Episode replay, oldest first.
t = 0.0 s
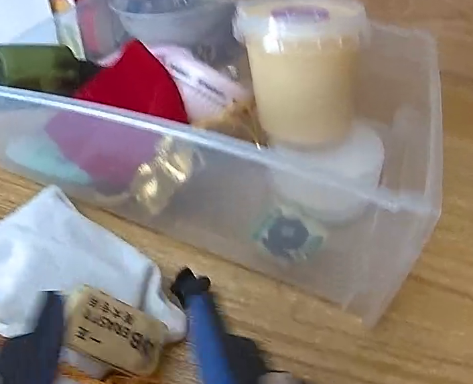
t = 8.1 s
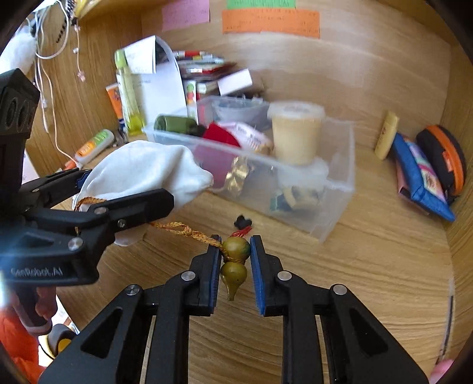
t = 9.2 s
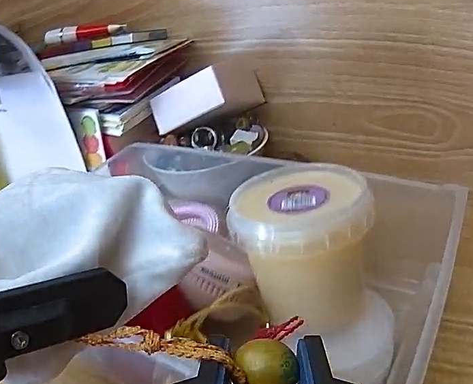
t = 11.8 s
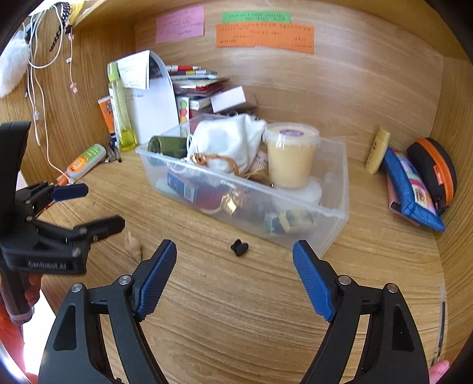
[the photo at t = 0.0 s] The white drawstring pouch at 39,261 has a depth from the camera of 14.8 cm.
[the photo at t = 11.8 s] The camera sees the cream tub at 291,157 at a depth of 18.2 cm.
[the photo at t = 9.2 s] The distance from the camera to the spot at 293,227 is 17.0 cm.
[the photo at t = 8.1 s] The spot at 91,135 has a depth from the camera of 33.8 cm.
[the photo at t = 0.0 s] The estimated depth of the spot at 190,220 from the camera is 19.3 cm.
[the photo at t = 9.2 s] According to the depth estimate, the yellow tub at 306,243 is 16.4 cm from the camera.
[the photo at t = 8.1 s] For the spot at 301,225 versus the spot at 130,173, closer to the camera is the spot at 130,173.
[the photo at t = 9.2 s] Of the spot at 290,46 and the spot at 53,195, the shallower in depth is the spot at 53,195.
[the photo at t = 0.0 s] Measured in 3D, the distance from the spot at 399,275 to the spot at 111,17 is 29.5 cm.
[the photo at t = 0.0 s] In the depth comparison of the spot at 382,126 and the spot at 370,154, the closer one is the spot at 370,154.
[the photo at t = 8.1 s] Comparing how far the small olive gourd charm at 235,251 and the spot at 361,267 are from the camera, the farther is the spot at 361,267.
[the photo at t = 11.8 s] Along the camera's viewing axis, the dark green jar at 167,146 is 21.7 cm out.
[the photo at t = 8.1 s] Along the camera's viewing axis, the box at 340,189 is 12.1 cm out.
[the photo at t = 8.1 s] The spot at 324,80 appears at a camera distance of 27.9 cm.
